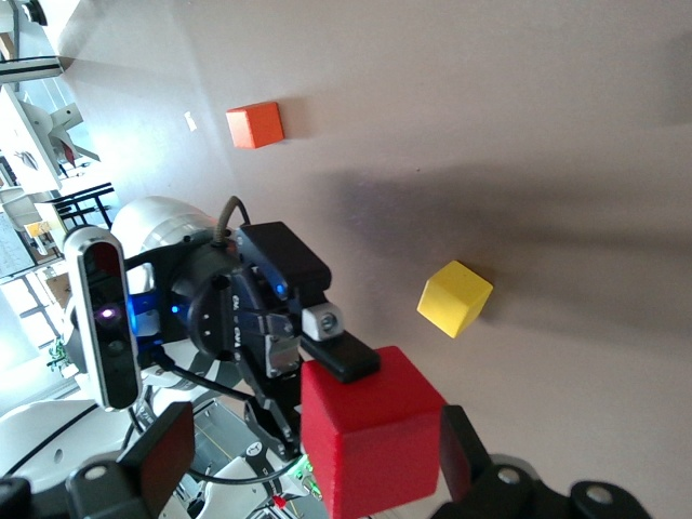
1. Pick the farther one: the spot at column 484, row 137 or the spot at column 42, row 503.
The spot at column 484, row 137.
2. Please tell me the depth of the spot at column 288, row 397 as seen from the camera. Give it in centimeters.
Approximately 25.6 cm.
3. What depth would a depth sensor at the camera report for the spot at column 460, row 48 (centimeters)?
Approximately 34.9 cm.
